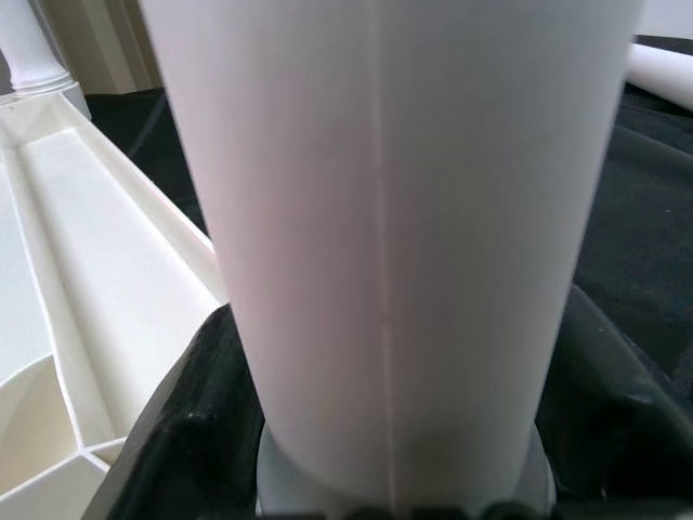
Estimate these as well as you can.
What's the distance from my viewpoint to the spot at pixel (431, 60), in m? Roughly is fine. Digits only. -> 0.04
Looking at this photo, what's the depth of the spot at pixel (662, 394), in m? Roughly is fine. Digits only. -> 0.06
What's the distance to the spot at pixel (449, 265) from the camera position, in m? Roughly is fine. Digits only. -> 0.05
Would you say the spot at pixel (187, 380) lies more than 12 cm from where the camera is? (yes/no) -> no
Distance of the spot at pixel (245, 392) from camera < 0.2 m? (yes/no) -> yes
